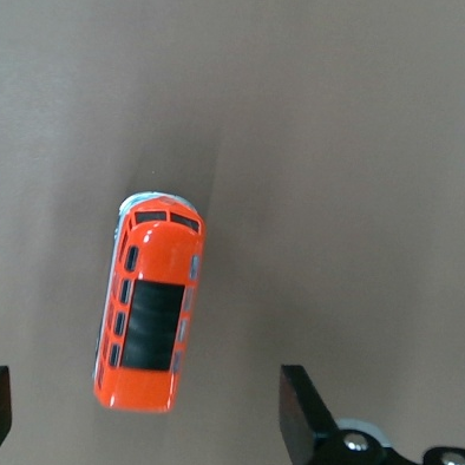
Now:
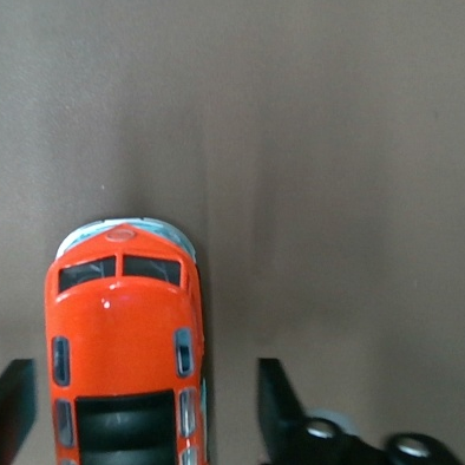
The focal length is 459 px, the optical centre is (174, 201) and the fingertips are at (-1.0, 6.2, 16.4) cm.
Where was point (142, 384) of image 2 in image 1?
[171, 278]
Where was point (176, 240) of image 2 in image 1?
[195, 211]
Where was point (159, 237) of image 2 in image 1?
[187, 207]
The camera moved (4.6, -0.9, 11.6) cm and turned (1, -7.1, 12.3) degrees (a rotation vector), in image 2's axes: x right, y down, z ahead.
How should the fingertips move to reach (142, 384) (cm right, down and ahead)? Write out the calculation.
Match in image 1: (171, 278)
Lens distortion: small
With the camera's turn undone = (171, 278) rotated by (-1, 7.1, -12.3) degrees = (245, 280)
Shift in y = 280 - 384 = -104 px
Pixels from centre = 280 - 201 = 79 px
Depth = (focal length * move down - pixels from centre * move ahead) / shift = (459 * (-0.9) - 79 * 11.6) / (-104) = (-413.1 - 916.4) / (-104) = -1329.5 / (-104) = 12.8 cm
Right of the camera = (x - centre x) * depth / focal length = (142 - 174) * 12.8 / 459 = -0.9 cm
Down from the camera = (y - centre y) * depth / focal length = (384 - 201) * 12.8 / 459 = 5.1 cm
Offset = (right, down, depth) - fingertips = (-0.9, 5.1, 12.8) - (-1.0, 6.2, 16.4) = (0.1, -1.1, -3.6) cm
Between the fingers? maybe
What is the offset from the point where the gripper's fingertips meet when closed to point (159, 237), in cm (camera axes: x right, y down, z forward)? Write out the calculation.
Match in image 1: (187, 207)
Lens distortion: small
With the camera's turn undone = (187, 207) rotated by (-1, 7.1, -12.3) degrees = (246, 206)
Shift in x = 246 - 159 = 87 px
Pixels from centre = 246 - 174 = 72 px
Depth = (focal length * move right - pixels from centre * move ahead) / shift = (459 * 4.6 - 72 * 11.6) / 87 = (2111.4 - 835.2) / 87 = 1276.2 / 87 = 14.7 cm
Right of the camera = (x - centre x) * depth / focal length = (159 - 174) * 14.7 / 459 = -0.5 cm
Down from the camera = (y - centre y) * depth / focal length = (237 - 201) * 14.7 / 459 = 1.2 cm
Offset = (right, down, depth) - fingertips = (-0.5, 1.2, 14.7) - (-1.0, 6.2, 16.4) = (0.5, -5.0, -1.7) cm
Between the fingers? no
